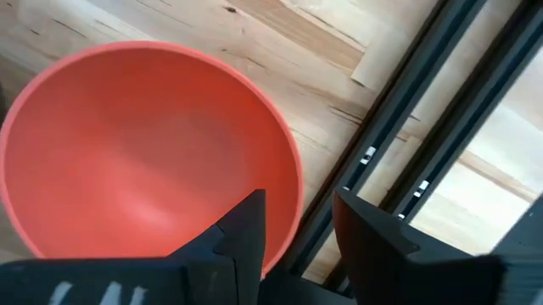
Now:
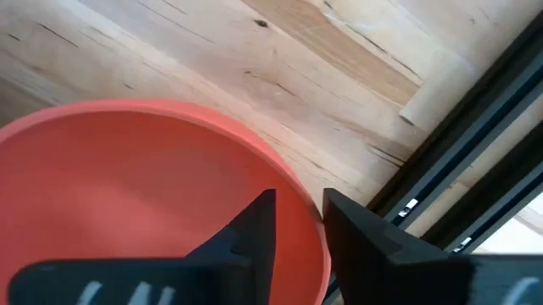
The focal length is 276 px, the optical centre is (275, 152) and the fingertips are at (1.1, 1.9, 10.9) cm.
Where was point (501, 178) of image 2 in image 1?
[443, 127]
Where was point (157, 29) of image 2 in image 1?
[148, 18]
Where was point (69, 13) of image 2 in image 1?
[80, 11]
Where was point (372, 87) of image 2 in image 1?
[326, 56]
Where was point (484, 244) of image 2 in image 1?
[438, 188]
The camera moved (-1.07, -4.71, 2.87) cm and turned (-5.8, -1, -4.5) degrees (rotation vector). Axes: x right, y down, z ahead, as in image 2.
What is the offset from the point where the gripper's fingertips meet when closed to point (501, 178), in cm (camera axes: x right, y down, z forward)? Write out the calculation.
Same point in image 1: (443, 127)
Lens distortion: small
Without the rotation = (443, 127) rotated by (5.8, 1, 4.5) degrees = (454, 112)
Shift in y = 112 − 178 = -66 px
Pixels from centre = 112 − 152 = -40 px
Depth = (focal length × move down − pixels from centre × move ahead) ÷ shift = (276 × (-4.71) − (-40) × 2.87) ÷ (-66) = (-1299.96 − (-114.8)) ÷ (-66) = -1185.16 ÷ (-66) = 18.0 cm
Right of the camera ≈ 15.0 cm
Down from the camera ≈ 1.7 cm
From the fingertips = (right, down, depth) − fingertips = (15.0, 1.7, 18.0) − (1.1, 1.9, 10.9) = (13.9, -0.2, 7.1) cm
If I closed now, would that point be between the fingertips? no
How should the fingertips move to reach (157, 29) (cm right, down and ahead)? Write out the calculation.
Same point in image 1: (148, 18)
Lens distortion: small
Without the rotation = (148, 18) rotated by (5.8, 1, 4.5) degrees = (159, -27)
Shift in y = -27 − 29 = -56 px
Pixels from centre = -27 − 152 = -179 px
Depth = (focal length × move down − pixels from centre × move ahead) ÷ shift = (276 × (-4.71) − (-179) × 2.87) ÷ (-56) = (-1299.96 − (-513.73)) ÷ (-56) = -786.23 ÷ (-56) = 14.0 cm
Right of the camera = (x − centre x) × depth ÷ focal length = (157 − 275) × 14.0 ÷ 276 = -6.0 cm
Down from the camera = (y − centre y) × depth ÷ focal length = (29 − 152) × 14.0 ÷ 276 = -6.2 cm
From the fingertips = (right, down, depth) − fingertips = (-6.0, -6.2, 14.0) − (1.1, 1.9, 10.9) = (-7.1, -8.1, 3.1) cm
If I closed now, would that point be between the fingertips? no
